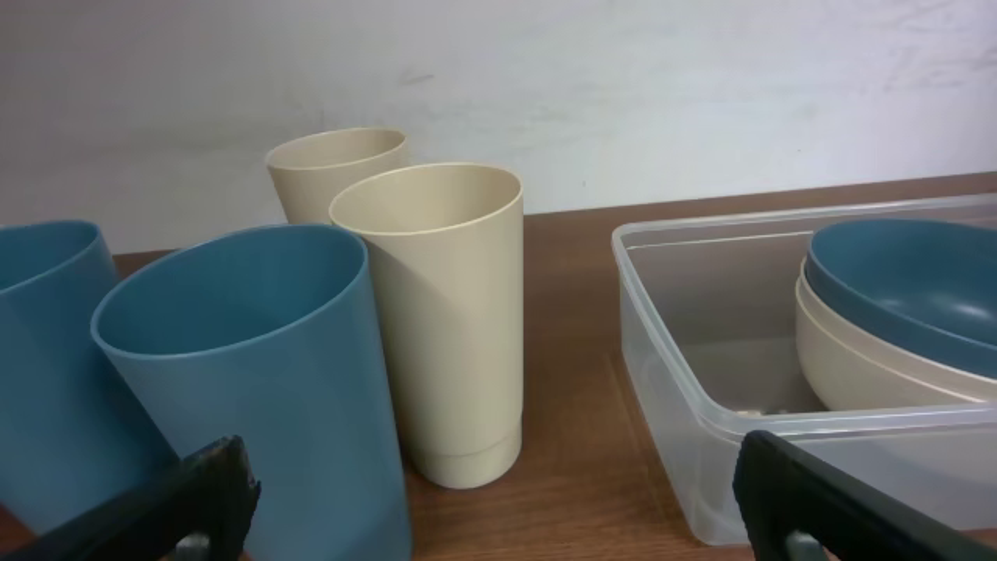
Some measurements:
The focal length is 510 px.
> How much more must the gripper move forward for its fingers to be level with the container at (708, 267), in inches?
10.1 inches
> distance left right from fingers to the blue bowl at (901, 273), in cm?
right by 27.8 centimetres
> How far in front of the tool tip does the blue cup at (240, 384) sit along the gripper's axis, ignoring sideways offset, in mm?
60 millimetres
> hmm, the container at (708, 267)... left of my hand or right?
right
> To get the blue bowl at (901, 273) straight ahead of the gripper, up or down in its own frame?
down
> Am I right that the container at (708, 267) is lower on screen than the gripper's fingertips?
no
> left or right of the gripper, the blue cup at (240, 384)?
left
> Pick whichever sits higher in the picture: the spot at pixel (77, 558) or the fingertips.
the fingertips
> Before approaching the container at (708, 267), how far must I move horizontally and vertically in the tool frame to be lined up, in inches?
right by 5.8 inches and down by 3.0 inches
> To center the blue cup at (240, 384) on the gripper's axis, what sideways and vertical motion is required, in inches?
left by 3.3 inches and down by 1.1 inches
